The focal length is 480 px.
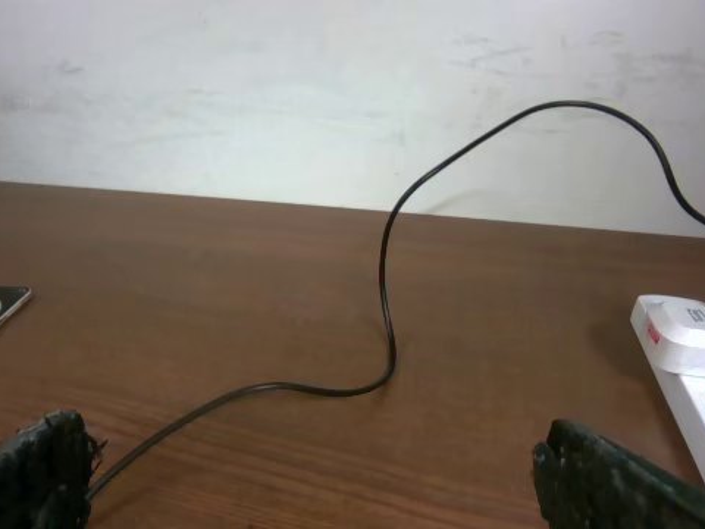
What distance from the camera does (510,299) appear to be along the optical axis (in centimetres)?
44.9

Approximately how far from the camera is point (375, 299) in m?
0.446

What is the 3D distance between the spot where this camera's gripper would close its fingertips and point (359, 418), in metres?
0.234

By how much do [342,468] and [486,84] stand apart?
1.418ft

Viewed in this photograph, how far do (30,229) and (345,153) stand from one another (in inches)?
16.18

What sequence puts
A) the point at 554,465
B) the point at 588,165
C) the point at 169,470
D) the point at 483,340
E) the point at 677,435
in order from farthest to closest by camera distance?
the point at 588,165 > the point at 483,340 > the point at 677,435 > the point at 169,470 > the point at 554,465

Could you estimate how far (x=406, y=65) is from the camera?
539mm

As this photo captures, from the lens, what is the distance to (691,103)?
0.506m

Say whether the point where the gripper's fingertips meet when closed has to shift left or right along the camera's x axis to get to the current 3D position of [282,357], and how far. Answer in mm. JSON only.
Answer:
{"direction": "left", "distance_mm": 48}

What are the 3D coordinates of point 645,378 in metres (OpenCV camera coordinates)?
(0.212, 0.083, 0.359)

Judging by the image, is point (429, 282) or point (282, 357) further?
point (429, 282)

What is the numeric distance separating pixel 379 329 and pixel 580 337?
0.164 metres

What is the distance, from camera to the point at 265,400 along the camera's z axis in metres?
0.331

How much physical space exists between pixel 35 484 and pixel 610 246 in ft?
1.911

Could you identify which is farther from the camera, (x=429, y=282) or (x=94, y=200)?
(x=94, y=200)

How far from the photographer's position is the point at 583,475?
0.275 feet

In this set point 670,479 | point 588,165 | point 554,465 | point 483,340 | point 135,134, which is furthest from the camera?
point 135,134

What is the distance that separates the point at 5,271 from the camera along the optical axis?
483 mm

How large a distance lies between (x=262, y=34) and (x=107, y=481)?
0.490m

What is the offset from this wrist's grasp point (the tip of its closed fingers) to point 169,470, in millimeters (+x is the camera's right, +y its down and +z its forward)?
(-103, 89, 183)

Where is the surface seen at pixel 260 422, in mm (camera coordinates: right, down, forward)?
(-61, 105, 313)

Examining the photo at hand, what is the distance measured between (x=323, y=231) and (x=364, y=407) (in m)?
0.285

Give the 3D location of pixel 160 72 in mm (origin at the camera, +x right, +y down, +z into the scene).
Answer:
(-248, -248, 597)

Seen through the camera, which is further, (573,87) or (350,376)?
(573,87)

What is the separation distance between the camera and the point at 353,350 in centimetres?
38.0

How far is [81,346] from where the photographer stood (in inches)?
14.81

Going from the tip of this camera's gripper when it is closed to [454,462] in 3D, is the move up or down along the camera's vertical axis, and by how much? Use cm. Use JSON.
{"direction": "down", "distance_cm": 8.4}
